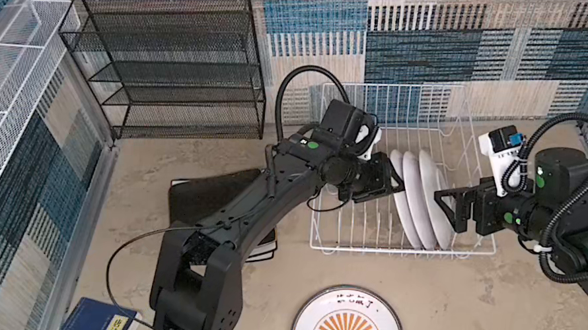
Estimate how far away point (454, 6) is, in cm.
102.8
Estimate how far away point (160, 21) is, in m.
1.041
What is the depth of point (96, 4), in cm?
95.3
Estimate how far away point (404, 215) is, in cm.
88.7
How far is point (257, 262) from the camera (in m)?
0.986
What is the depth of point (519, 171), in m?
0.680
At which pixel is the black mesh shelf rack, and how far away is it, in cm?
(159, 63), 111.2 cm
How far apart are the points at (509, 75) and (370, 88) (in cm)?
32.6
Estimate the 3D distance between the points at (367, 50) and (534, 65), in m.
0.389
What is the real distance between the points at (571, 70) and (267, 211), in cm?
87.8
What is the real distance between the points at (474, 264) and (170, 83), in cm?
77.4
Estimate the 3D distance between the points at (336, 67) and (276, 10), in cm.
19.5
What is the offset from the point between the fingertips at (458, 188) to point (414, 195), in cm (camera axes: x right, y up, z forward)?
-5.3, -1.6, 10.2
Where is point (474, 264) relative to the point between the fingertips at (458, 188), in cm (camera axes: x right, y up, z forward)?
7.9, -15.5, 19.0
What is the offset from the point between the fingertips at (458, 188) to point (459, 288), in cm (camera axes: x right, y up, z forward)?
4.4, -19.7, 16.8
